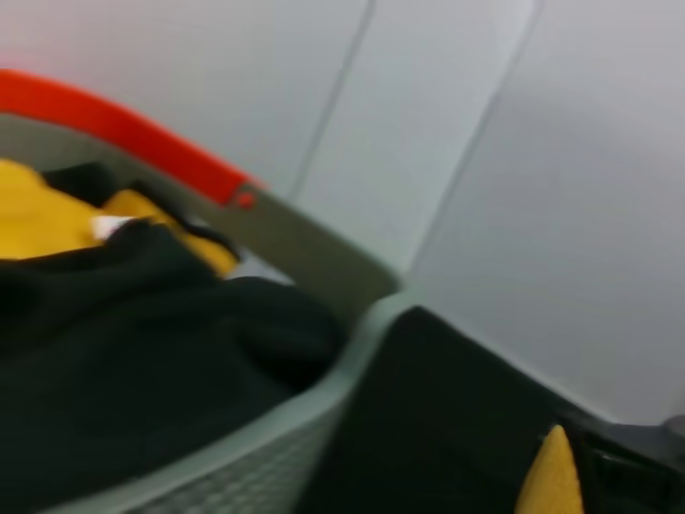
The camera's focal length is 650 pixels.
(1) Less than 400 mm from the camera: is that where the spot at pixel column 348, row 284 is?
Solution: Yep
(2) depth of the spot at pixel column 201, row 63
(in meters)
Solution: About 0.447 m.
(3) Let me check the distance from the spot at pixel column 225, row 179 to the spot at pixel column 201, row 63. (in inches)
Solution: Estimated: 4.7 in.
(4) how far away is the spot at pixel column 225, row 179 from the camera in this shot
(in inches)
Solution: The depth is 14.6 in.
